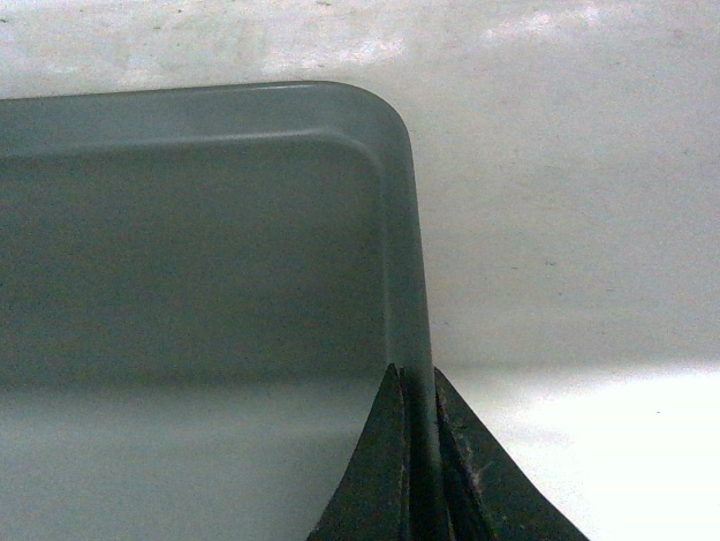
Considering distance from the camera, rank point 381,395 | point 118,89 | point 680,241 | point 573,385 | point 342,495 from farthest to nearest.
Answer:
1. point 118,89
2. point 680,241
3. point 573,385
4. point 381,395
5. point 342,495

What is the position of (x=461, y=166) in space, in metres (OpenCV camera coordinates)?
(0.033, -0.034, 0.152)

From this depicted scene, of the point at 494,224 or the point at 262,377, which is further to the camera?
the point at 494,224

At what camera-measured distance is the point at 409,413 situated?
8.6cm

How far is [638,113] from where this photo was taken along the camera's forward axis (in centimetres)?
17.1

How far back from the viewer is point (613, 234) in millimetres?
136

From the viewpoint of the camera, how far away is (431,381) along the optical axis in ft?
0.300

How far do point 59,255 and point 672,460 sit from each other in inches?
6.97

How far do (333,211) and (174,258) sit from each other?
0.051 m

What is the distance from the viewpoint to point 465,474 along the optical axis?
0.223 feet

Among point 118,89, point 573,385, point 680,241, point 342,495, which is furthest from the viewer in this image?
point 118,89

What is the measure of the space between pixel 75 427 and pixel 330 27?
0.205 meters

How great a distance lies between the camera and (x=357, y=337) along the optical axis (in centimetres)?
12.0

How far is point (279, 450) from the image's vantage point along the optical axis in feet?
0.335

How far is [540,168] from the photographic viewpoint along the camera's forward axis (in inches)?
6.02

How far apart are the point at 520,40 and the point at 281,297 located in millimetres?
171

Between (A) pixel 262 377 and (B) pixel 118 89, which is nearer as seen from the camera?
(A) pixel 262 377

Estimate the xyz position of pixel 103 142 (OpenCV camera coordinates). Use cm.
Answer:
(-9.2, -4.6, 16.6)

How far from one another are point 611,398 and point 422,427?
0.054m

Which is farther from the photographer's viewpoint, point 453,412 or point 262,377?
point 262,377

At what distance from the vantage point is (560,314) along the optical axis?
0.122 m

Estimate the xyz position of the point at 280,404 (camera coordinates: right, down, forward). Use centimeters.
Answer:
(-1.9, 3.2, 10.9)

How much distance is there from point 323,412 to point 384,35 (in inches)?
7.35
